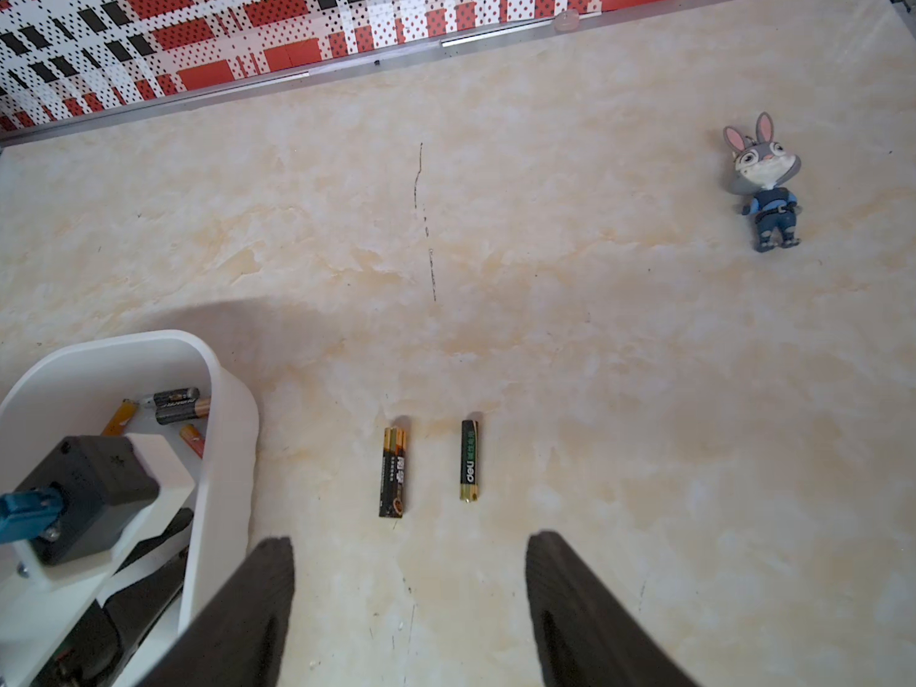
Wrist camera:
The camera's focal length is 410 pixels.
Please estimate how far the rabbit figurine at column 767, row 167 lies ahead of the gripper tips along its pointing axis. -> 21.1 cm
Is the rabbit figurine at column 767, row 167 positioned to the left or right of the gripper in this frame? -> right
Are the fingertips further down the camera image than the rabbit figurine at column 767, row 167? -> yes
